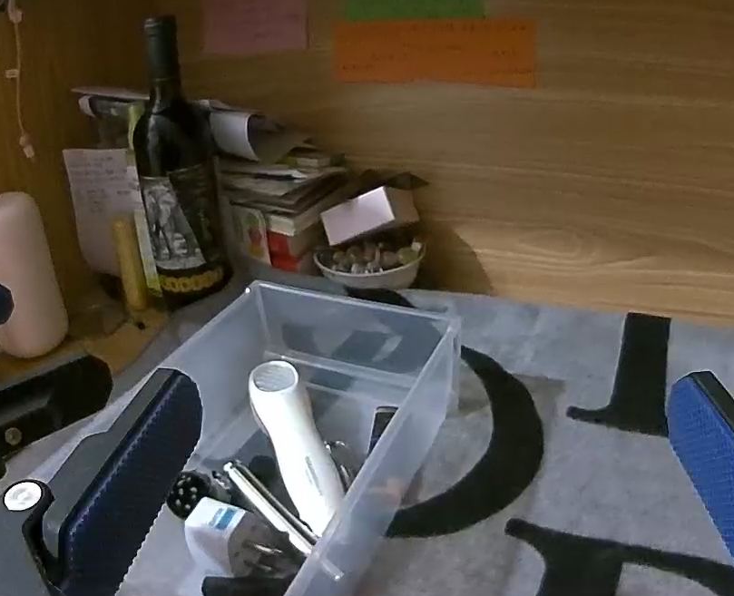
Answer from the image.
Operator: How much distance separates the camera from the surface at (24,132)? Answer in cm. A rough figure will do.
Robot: approximately 48 cm
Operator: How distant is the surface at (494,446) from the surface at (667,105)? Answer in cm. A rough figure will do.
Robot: approximately 32 cm
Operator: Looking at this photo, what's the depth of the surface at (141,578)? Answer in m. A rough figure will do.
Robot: approximately 0.28 m
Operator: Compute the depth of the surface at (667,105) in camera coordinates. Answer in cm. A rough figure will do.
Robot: approximately 41 cm
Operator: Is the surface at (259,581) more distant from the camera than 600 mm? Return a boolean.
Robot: false
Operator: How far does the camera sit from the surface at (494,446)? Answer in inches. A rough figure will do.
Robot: approximately 14 in
